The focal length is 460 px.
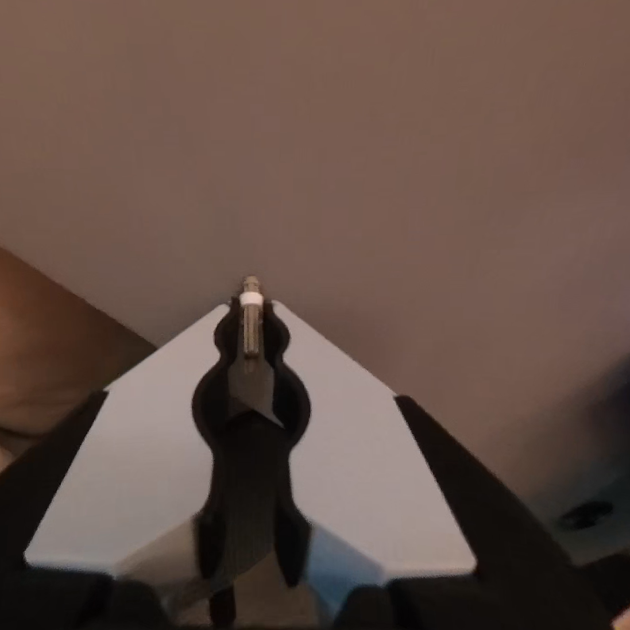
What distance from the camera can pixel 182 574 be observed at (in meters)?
0.07

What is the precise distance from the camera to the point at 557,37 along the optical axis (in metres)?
0.13

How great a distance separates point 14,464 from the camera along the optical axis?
0.231 feet

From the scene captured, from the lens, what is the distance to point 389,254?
15.6 centimetres

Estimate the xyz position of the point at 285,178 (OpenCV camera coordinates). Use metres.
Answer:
(-0.010, -0.037, 0.133)

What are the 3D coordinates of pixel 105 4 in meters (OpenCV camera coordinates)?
(-0.046, -0.067, 0.100)

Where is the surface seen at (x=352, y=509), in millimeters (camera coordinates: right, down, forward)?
(5, 30, 71)

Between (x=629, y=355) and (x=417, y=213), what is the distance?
0.422 ft

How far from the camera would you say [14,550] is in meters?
0.06

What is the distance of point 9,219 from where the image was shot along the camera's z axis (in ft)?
0.39

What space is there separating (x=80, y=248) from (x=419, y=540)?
11.5 cm

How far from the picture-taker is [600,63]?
5.41 inches

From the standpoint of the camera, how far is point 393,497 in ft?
0.24

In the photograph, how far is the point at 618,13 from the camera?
0.431ft
